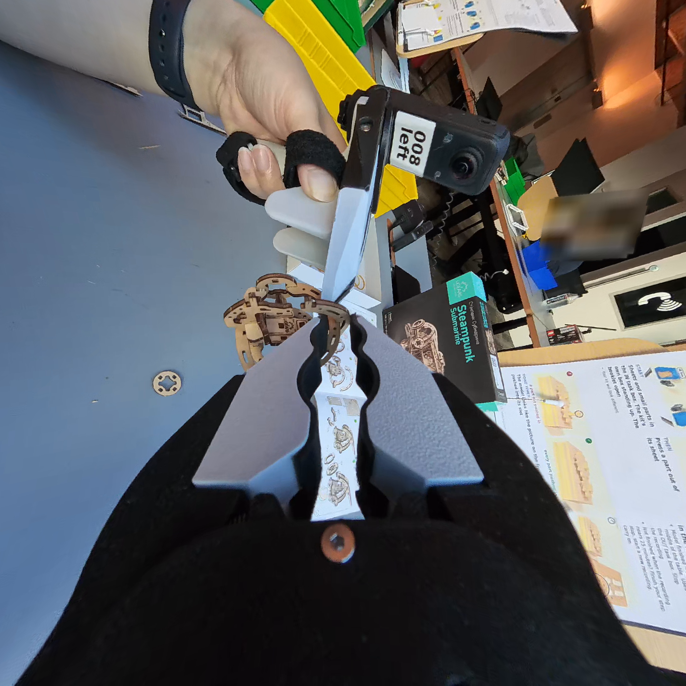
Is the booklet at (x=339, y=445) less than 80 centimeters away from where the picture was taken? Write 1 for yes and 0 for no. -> 1
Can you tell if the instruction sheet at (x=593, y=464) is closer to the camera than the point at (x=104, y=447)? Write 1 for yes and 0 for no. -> 0
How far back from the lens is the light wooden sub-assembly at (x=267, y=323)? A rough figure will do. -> ~14 centimeters
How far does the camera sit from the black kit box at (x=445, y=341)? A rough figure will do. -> ~43 centimeters
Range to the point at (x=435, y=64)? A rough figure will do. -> ~398 centimeters
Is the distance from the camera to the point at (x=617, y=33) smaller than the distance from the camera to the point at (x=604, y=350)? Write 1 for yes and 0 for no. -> 0
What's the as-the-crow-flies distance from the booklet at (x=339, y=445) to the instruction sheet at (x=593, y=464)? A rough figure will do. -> ~31 centimeters
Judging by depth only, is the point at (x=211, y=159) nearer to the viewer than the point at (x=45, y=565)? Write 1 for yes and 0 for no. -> 0
